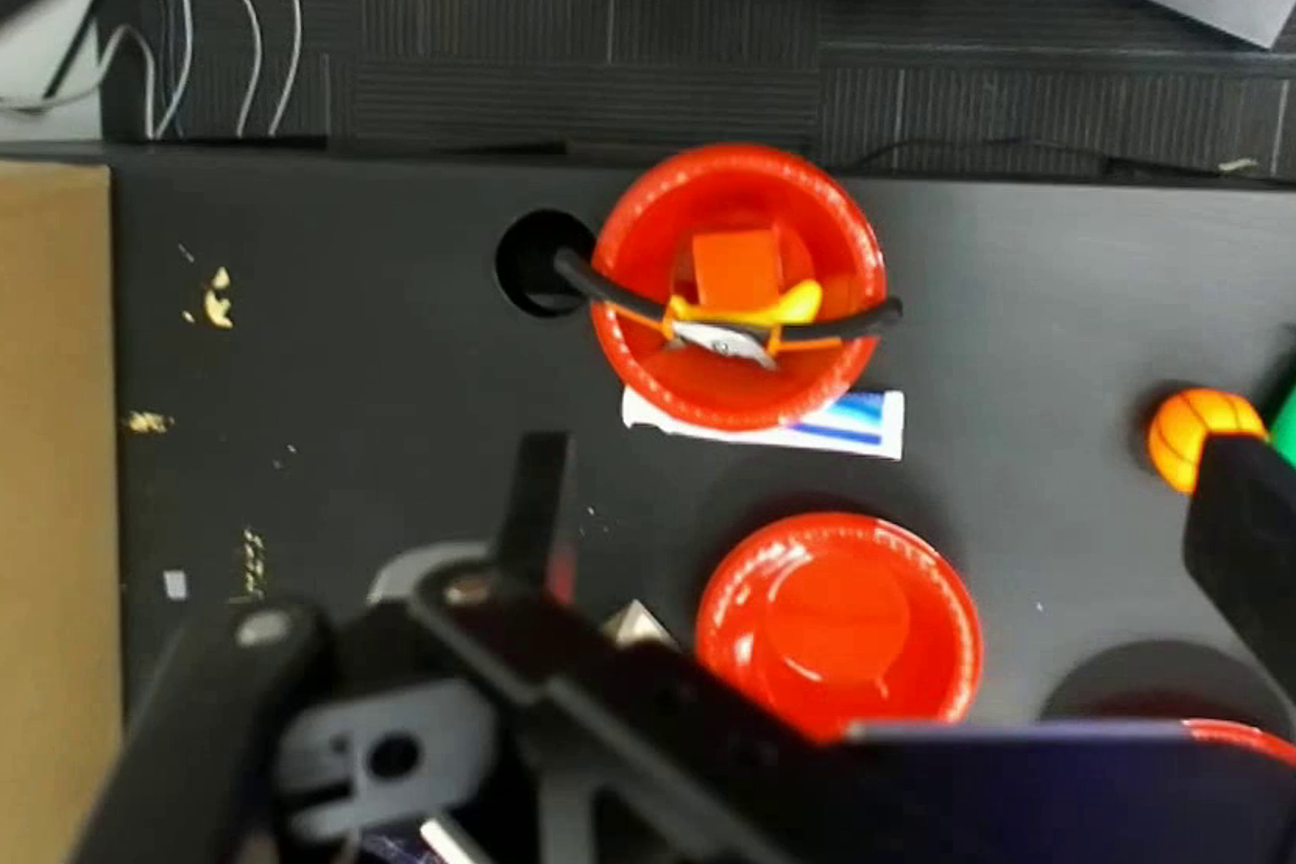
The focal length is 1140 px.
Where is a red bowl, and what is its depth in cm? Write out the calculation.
Pixel: (836, 619)
Opposite edges: (733, 550), (970, 708)
Span in pixels = sqrt((970 - 733)**2 + (708 - 550)**2) = 285 px
Physical span ~ 17.4 cm
Depth = focal length * physical span / span in pixels = 1140 * 17.4 / 285 = 69.6 cm
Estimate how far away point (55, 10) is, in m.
1.386
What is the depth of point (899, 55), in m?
1.430
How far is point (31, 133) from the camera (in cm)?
136.1
